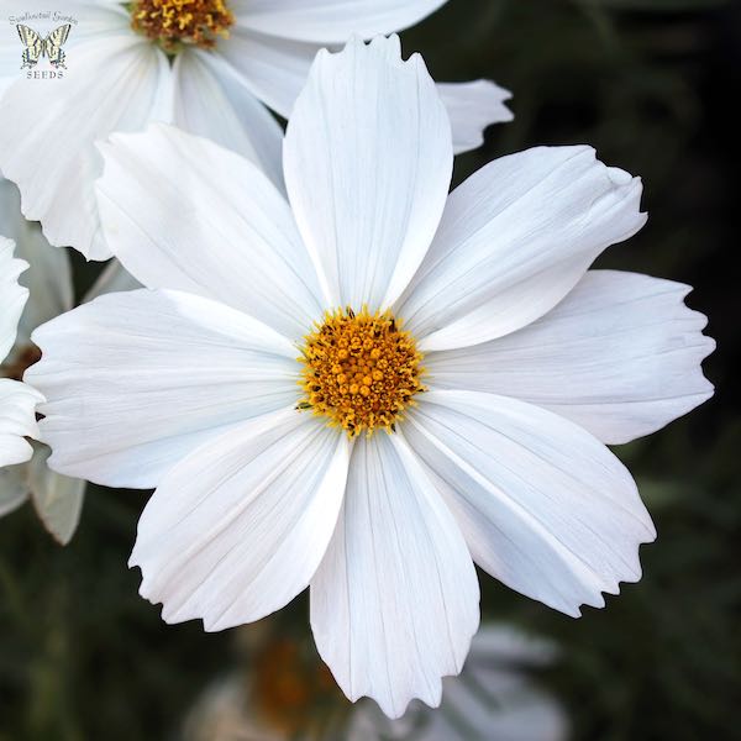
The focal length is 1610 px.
the flower disc florets at (360, 371) aperture needed (millimetres) ... 14
object length the white flower petal at (598, 357) (millimetres) ... 32
the white flower petal at (598, 357) breadth (millimetres) ... 19
the white cosmos flower at (366, 369) measured width (millimetres) ... 74
the white flower petal at (598, 357) distance to camera (millimetres) ... 181
depth at the white cosmos flower at (366, 369) (millimetres) ... 181
